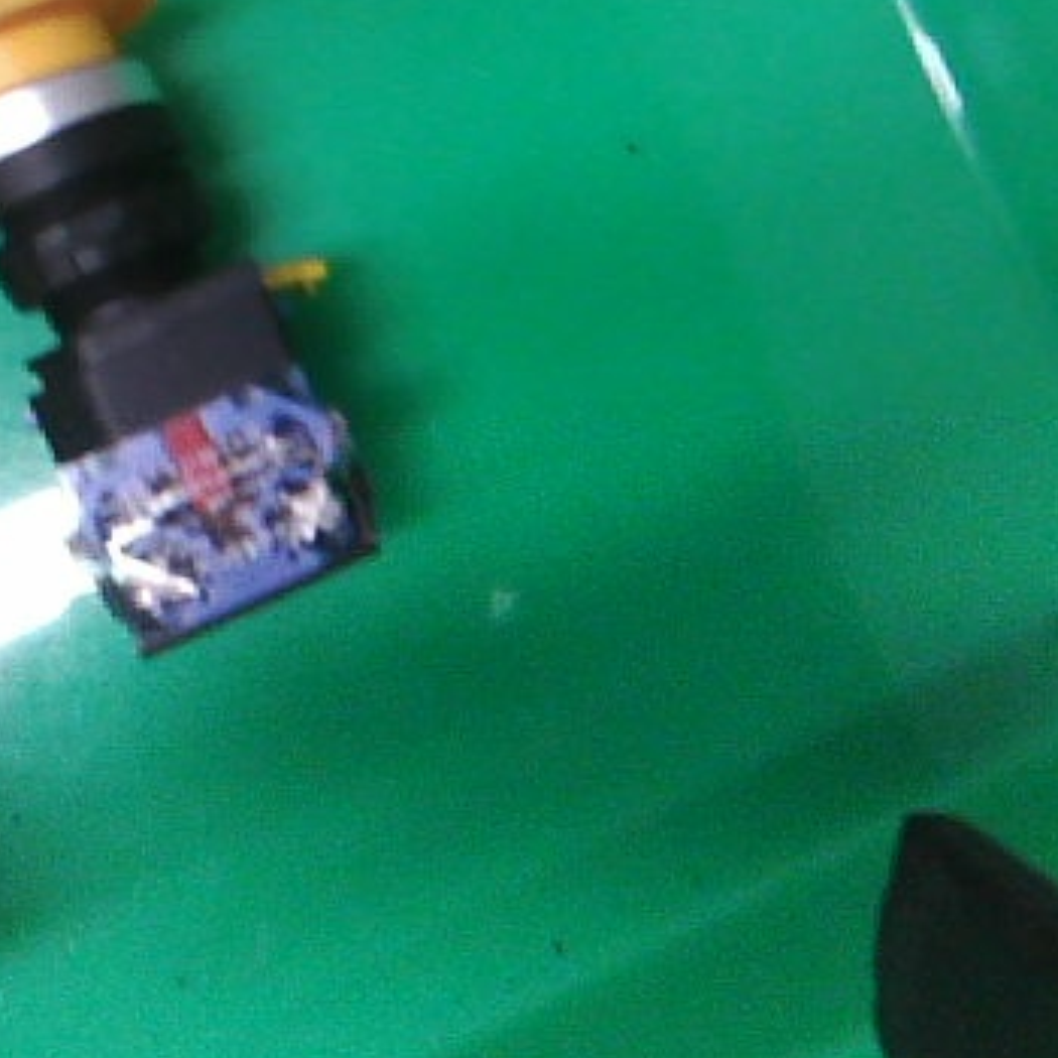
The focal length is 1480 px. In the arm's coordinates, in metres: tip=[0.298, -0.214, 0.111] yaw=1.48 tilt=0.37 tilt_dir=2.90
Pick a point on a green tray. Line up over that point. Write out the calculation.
Green tray: at (838, 346)
Going straight down, the gripper lands at: (382, 759)
Gap right in the image ≈ 0.069 m
Gap up in the image ≈ 0.058 m
Image right, in the arm's axes = (cos(yaw), sin(yaw)) = (cos(1.48), sin(1.48)) = (0.091, 0.996)
Image up, in the arm's axes = (-sin(yaw), cos(yaw)) = (-0.996, 0.091)
Move = gap right × image right + gap up × image up = 0.069 × (0.091, 0.996) + 0.058 × (-0.996, 0.091) = (-0.051, 0.074) m
Goal = tip + move = (0.298, -0.214) + (-0.051, 0.074) = (0.247, -0.140) m
Length of the move = √((-0.051)² + 0.074²) = 0.090 m
Lined up before moving (within 0.02 m)? 0.090 ≥ 0.02, so no
